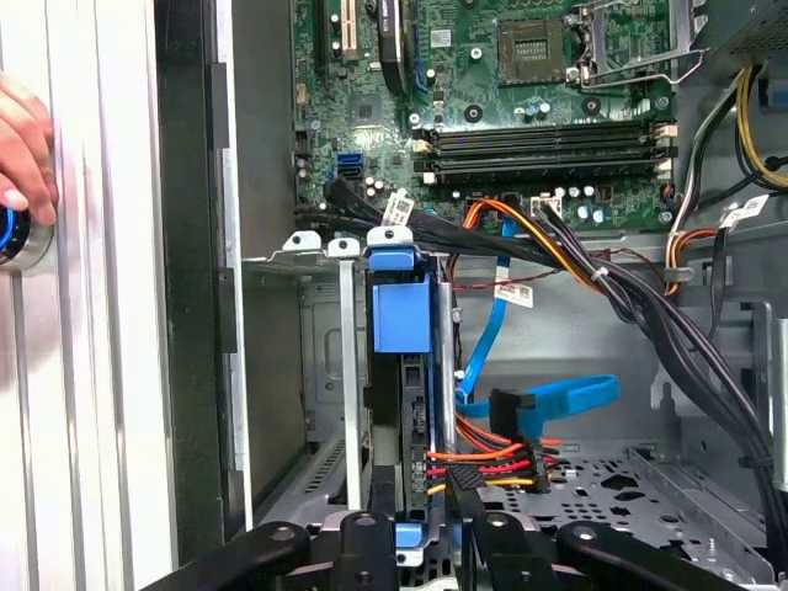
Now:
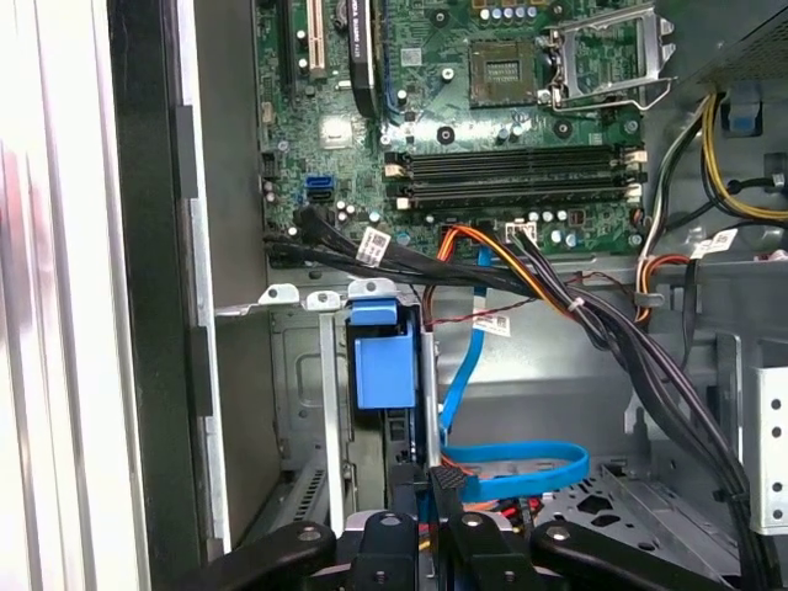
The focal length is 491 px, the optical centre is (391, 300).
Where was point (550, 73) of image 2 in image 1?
[579, 50]
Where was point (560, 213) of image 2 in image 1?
[587, 189]
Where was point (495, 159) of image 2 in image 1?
[522, 136]
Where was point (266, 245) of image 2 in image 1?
[297, 217]
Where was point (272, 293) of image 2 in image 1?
[296, 240]
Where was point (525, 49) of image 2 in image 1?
[553, 28]
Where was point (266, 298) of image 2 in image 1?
[290, 244]
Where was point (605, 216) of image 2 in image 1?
[634, 192]
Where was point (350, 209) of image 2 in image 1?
[378, 185]
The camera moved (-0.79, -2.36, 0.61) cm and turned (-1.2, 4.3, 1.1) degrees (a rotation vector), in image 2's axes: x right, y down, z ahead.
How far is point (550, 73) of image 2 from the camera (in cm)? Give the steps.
Match in image 1: (579, 50)
Lens distortion: small
Without the rotation = (579, 50) rotated by (1.2, -4.3, -1.1) degrees = (535, 40)
Parallax in y = 40 - 73 = -33 px
Pixels from centre = 40 - 300 = -260 px
Depth = (focal length · move down - pixels from centre · move ahead) / parallax = (491 · (-2.36) - (-260) · 0.61) / (-33) = (-1158.76 - (-158.6)) / (-33) = -1000.16 / (-33) = 30.3 cm
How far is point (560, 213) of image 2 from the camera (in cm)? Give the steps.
Match in image 1: (587, 189)
Lens distortion: small
Without the rotation = (587, 189) rotated by (1.2, -4.3, -1.1) degrees = (544, 178)
Parallax in y = 178 - 213 = -35 px
Pixels from centre = 178 - 300 = -122 px
Depth = (focal length · move down - pixels from centre · move ahead) / parallax = (491 · (-2.36) - (-122) · 0.61) / (-35) = (-1158.76 - (-74.42)) / (-35) = -1084.34 / (-35) = 31.0 cm
